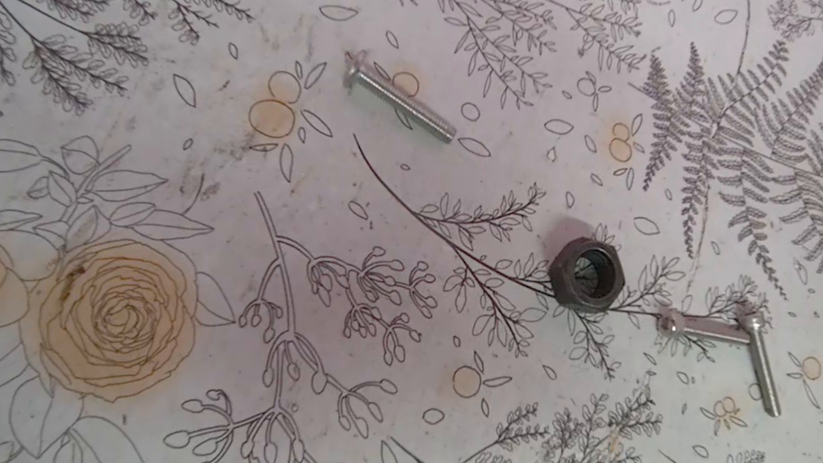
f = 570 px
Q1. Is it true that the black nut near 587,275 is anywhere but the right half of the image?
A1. No

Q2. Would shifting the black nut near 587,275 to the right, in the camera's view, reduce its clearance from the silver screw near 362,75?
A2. No

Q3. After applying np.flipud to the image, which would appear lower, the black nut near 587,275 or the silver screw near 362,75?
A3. The silver screw

